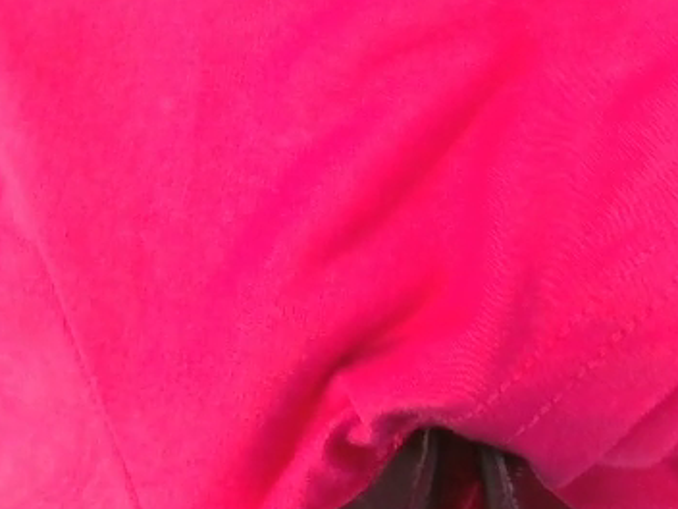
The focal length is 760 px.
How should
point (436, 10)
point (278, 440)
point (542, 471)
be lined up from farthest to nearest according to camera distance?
point (278, 440) → point (436, 10) → point (542, 471)

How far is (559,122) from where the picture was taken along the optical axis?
127 millimetres

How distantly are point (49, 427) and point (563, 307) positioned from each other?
0.357 feet

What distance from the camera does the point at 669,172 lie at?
121mm

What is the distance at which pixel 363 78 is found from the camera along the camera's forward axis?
0.441 feet

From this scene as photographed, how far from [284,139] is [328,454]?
0.189 feet

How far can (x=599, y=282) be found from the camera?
0.123 meters

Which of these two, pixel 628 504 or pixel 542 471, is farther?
pixel 628 504

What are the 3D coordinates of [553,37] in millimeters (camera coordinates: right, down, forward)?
(36, -36, 127)

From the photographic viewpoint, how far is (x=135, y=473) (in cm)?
15.4

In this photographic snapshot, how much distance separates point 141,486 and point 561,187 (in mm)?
100

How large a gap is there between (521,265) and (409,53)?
0.132 feet

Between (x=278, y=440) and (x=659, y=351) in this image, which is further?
(x=278, y=440)

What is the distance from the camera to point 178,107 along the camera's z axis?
143 mm

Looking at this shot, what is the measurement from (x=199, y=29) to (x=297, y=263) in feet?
0.140

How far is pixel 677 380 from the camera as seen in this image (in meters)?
0.123

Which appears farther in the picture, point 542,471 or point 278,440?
point 278,440

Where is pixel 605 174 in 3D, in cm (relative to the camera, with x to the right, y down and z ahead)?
(4.5, -1.4, 12.4)

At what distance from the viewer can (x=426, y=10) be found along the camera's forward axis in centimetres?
12.9

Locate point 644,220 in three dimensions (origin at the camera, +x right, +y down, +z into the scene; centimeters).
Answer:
(5.1, -0.6, 12.1)

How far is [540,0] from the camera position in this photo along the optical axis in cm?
12.6

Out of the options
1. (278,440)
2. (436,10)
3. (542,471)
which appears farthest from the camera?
(278,440)

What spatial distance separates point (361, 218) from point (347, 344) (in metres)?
0.024
